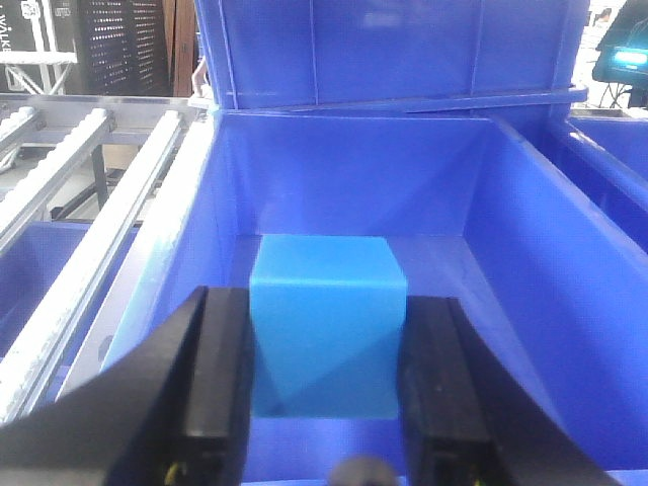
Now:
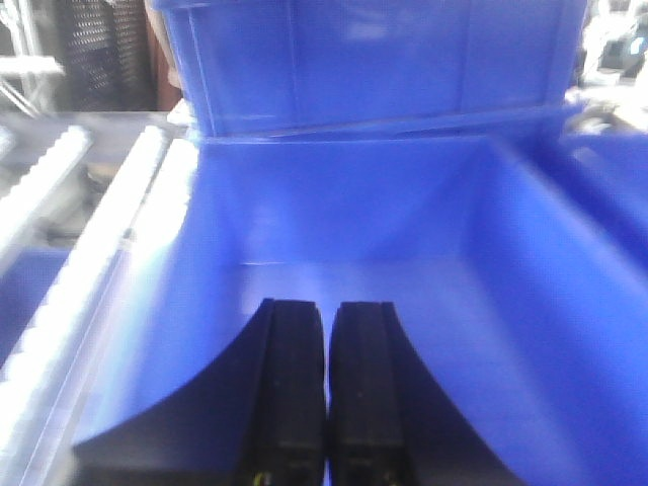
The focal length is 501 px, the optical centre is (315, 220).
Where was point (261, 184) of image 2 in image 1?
[277, 157]
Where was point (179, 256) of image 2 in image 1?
[202, 208]
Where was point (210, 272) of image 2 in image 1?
[226, 236]
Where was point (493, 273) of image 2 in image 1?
[494, 249]
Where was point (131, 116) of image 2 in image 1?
[152, 101]
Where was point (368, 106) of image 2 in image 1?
[381, 87]
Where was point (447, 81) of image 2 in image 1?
[457, 65]
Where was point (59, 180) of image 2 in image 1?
[81, 157]
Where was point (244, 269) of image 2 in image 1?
[253, 239]
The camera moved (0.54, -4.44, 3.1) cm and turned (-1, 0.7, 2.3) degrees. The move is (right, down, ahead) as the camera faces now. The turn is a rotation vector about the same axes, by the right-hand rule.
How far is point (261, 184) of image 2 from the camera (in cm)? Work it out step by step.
In image 1: (277, 157)
Lens distortion: small
Corrected for the turn = (277, 157) rotated by (1, -0.7, -2.3) degrees = (268, 150)
Disparity in y = 150 - 184 = -34 px
Pixels from centre = 150 - 220 = -70 px
Depth = (focal length * move down - pixels from centre * move ahead) / disparity = (501 * (-4.44) - (-70) * 3.1) / (-34) = (-2224.44 - (-217)) / (-34) = -2007.44 / (-34) = 59.0 cm
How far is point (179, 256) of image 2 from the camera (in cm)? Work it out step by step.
In image 1: (202, 208)
Lens distortion: small
Corrected for the turn = (202, 208) rotated by (1, -0.7, -2.3) degrees = (195, 204)
Disparity in y = 204 - 256 = -52 px
Pixels from centre = 204 - 220 = -16 px
Depth = (focal length * move down - pixels from centre * move ahead) / disparity = (501 * (-4.44) - (-16) * 3.1) / (-52) = (-2224.44 - (-49.6)) / (-52) = -2174.84 / (-52) = 41.8 cm
